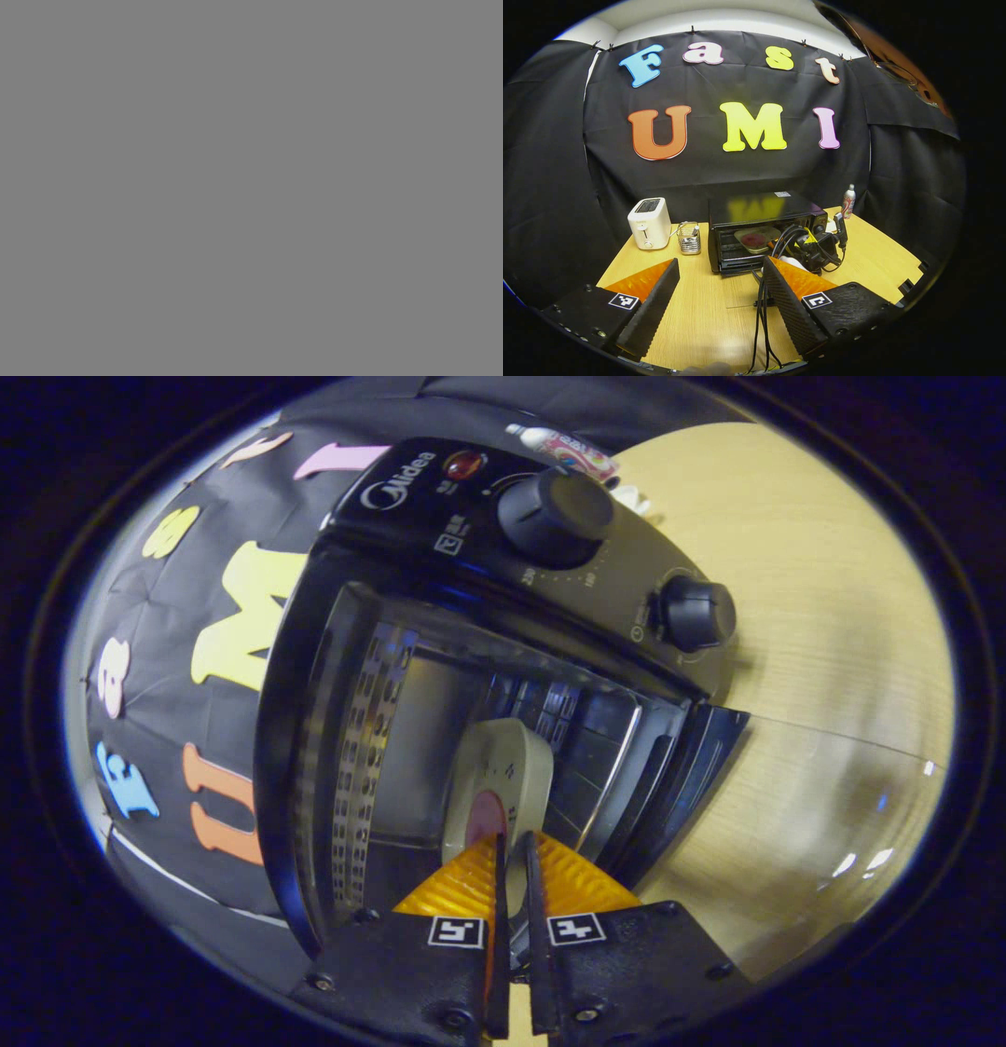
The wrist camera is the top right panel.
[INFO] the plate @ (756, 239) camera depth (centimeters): 50.6
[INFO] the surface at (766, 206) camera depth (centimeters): 47.6
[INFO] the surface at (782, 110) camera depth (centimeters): 82.1
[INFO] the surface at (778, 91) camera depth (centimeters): 79.0
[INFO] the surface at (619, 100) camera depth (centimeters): 50.9
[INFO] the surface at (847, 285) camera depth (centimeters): 7.7
